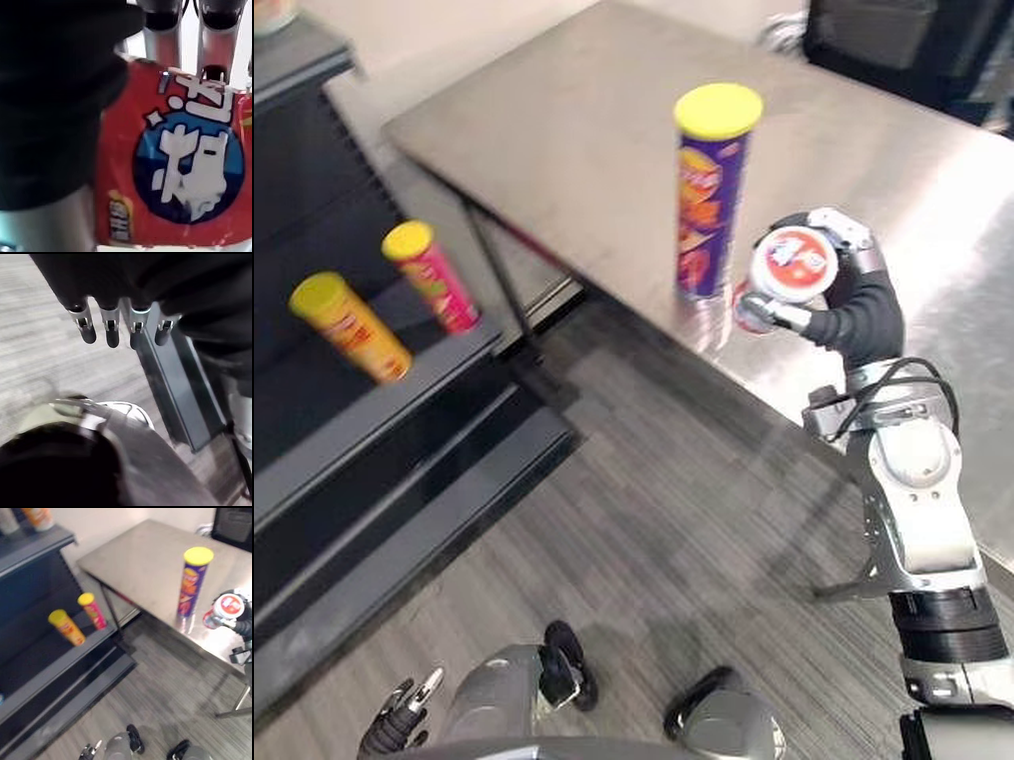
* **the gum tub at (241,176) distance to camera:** 0.083 m.
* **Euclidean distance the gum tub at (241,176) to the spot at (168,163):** 0.022 m.
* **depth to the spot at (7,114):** 0.057 m.
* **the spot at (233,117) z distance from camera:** 0.089 m.
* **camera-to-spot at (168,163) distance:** 0.086 m.
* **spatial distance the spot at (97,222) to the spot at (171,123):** 0.037 m.
